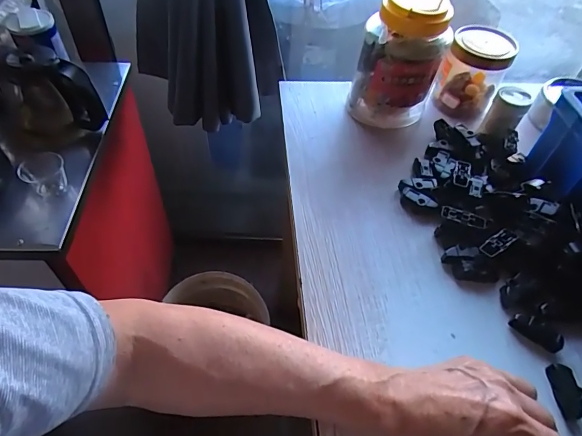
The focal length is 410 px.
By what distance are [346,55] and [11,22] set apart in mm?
834

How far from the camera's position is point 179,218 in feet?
4.262

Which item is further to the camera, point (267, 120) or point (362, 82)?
point (267, 120)

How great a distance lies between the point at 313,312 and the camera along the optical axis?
1.367 feet

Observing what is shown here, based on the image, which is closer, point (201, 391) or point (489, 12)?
point (201, 391)

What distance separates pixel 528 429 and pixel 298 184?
34.2 centimetres

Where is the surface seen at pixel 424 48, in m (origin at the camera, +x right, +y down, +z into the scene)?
(0.166, -0.210, 0.503)

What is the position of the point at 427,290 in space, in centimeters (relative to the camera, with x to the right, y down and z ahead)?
(14.6, 7.8, 44.4)

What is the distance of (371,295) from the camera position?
43.6 centimetres

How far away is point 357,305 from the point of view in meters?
0.428

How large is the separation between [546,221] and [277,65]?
489 mm

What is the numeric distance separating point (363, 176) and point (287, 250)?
0.743 metres

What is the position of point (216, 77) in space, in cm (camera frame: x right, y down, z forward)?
(-13.5, -25.6, 72.8)

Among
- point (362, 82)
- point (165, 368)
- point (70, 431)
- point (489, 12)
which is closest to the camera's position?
point (165, 368)

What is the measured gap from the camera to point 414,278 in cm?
45.2

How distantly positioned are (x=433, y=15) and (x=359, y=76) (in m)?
0.123

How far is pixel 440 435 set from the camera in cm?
30.9

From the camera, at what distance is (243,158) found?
123.6 centimetres

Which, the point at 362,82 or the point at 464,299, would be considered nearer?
the point at 464,299

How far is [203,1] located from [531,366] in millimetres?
602

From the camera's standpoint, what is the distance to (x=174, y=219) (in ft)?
4.255

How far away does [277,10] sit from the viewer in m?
0.977

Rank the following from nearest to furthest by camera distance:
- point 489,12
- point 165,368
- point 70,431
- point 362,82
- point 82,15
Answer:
1. point 165,368
2. point 362,82
3. point 82,15
4. point 70,431
5. point 489,12
